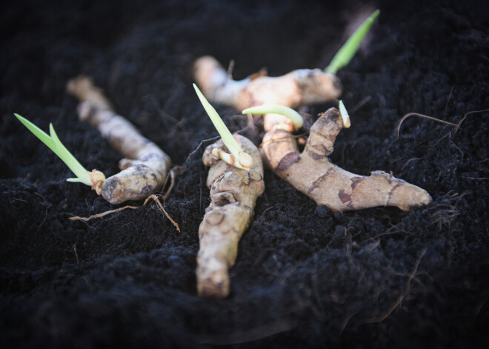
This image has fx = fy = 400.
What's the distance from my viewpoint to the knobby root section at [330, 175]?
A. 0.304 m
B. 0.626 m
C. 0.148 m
C
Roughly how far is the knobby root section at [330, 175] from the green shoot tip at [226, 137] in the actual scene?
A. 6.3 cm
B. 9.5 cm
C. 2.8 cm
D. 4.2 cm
D
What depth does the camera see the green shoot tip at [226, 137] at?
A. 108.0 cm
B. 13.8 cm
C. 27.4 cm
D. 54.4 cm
B
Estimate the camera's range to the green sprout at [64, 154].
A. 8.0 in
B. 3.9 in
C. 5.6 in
C
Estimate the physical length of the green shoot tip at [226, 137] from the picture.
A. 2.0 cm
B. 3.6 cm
B
